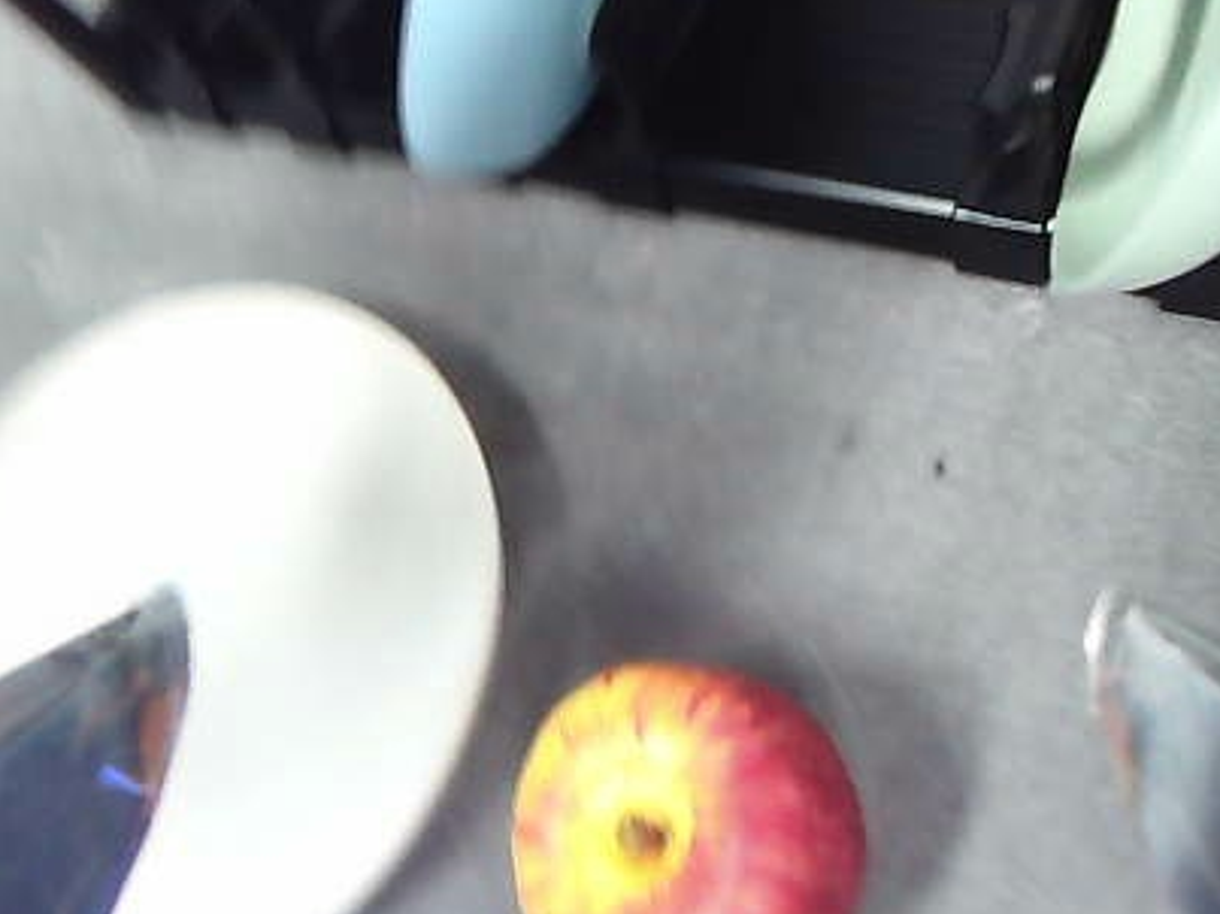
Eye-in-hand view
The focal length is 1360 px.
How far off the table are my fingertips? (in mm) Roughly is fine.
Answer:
I'd estimate 197 millimetres.
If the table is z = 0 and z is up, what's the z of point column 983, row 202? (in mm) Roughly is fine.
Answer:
Its height is 24 millimetres.
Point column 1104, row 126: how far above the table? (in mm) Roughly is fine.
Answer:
It's 16 millimetres up.
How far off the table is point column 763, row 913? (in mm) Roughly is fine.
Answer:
It's 58 millimetres up.
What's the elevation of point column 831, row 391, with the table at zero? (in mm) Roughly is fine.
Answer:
Its height is 0 millimetres.
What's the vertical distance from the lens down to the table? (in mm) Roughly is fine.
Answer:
It's 321 millimetres up.
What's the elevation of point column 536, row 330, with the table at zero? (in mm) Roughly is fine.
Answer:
Its height is 0 millimetres.
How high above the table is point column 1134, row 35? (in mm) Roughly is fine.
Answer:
It's 17 millimetres up.
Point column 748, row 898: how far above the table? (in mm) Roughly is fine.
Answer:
Its height is 60 millimetres.
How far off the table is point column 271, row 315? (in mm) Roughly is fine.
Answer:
Its height is 26 millimetres.
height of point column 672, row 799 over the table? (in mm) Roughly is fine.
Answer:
It's 62 millimetres up.
